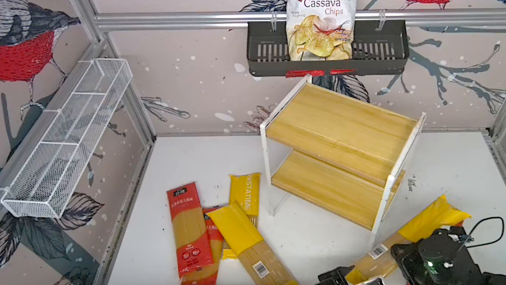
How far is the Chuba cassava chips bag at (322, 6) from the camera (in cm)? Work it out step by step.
Physical size ~ 17.1 cm
Edge pixels: (286, 6), (357, 6)
Apparent size = 357 - 286 = 71 px
Focal length ~ 360 px
Depth = focal length * physical size / apparent size = 360 * 17.1 / 71 = 86.7 cm
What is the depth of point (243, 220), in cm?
97.9
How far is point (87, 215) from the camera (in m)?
0.946
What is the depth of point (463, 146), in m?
1.215
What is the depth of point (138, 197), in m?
1.079
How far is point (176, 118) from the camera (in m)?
1.225
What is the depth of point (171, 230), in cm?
99.1
